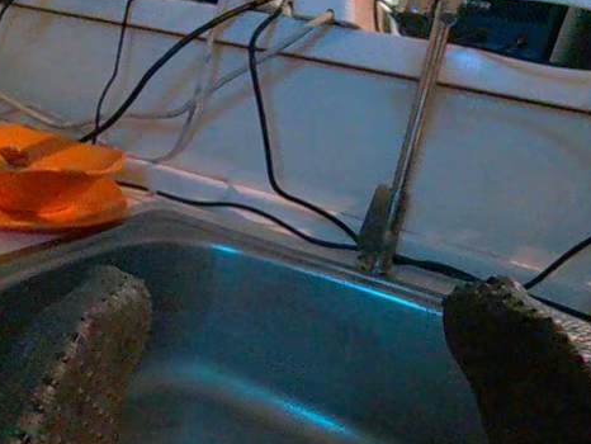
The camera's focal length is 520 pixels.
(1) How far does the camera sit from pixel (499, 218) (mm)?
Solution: Roughly 541 millimetres.
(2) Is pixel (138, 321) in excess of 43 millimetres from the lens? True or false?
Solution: true
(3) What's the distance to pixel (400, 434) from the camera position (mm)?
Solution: Somewhere near 506 millimetres.
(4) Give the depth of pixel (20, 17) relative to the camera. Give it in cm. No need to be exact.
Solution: 67 centimetres.
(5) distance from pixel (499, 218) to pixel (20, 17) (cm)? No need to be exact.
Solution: The distance is about 65 centimetres.
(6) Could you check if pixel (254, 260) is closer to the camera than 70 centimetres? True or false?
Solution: true
